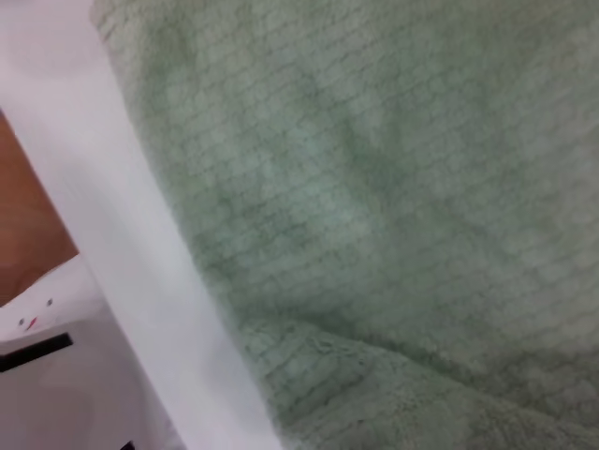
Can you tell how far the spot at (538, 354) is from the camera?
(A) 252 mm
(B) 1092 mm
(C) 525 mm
(A) 252 mm
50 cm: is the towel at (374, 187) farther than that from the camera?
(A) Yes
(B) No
(B) No
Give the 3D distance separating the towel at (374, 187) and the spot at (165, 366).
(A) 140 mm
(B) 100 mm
(A) 140 mm
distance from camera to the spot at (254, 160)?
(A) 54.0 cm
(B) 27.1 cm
(B) 27.1 cm
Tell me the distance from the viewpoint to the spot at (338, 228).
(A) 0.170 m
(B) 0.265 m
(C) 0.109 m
(B) 0.265 m
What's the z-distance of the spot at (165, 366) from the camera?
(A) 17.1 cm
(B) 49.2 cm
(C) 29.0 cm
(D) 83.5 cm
(C) 29.0 cm
